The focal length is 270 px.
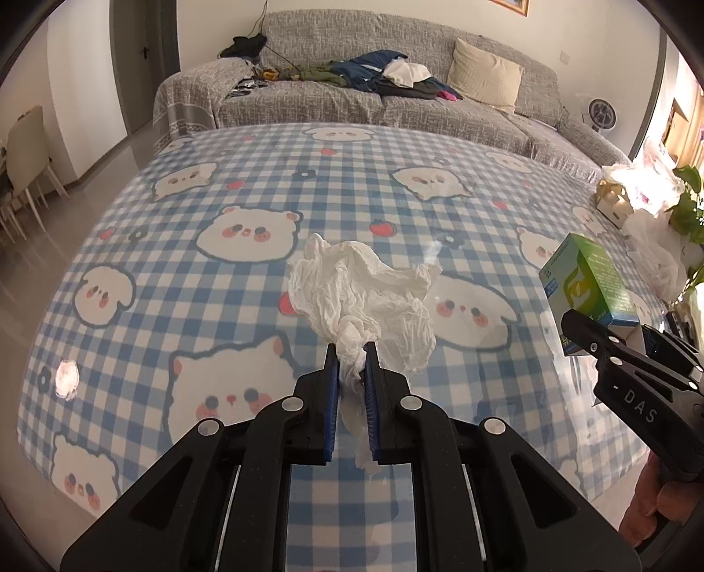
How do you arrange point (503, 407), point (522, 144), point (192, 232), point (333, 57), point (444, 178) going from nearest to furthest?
point (503, 407) < point (192, 232) < point (444, 178) < point (522, 144) < point (333, 57)

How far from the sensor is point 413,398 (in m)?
0.075

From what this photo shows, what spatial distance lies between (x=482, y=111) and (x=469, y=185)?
956mm

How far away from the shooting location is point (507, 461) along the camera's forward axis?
1.90 inches

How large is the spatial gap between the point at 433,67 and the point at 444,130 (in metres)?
0.640

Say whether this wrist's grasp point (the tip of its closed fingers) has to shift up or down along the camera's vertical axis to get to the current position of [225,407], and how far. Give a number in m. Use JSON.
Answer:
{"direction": "down", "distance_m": 0.039}

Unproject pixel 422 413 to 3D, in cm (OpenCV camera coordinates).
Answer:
(2.1, 3.5, 6.9)

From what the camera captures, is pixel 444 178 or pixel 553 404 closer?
pixel 553 404

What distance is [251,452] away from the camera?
0.053 m

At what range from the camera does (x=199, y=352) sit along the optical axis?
0.166 meters

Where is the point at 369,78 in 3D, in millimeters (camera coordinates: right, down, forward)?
(81, -854, 853)

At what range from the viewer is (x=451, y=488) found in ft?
0.142

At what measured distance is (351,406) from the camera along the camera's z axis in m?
0.116

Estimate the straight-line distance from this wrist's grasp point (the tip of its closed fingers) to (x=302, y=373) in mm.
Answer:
49

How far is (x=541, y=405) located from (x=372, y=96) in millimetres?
1036

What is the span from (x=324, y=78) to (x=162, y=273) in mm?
1134

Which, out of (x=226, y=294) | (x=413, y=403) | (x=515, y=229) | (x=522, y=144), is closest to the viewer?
(x=413, y=403)

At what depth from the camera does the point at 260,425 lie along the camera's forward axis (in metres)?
0.063

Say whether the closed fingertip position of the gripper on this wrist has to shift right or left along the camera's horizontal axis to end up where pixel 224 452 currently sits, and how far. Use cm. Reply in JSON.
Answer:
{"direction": "left", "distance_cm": 3.4}

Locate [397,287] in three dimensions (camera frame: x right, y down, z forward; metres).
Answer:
(0.024, -0.001, 0.134)

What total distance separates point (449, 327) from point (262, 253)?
0.542ft

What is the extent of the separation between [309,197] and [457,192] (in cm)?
18.8

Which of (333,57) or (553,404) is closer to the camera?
(553,404)

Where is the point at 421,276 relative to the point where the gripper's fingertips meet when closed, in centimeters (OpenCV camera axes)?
(3.7, -4.1, 0.4)

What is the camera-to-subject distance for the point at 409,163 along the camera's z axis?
351mm

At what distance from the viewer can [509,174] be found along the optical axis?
15.11 inches
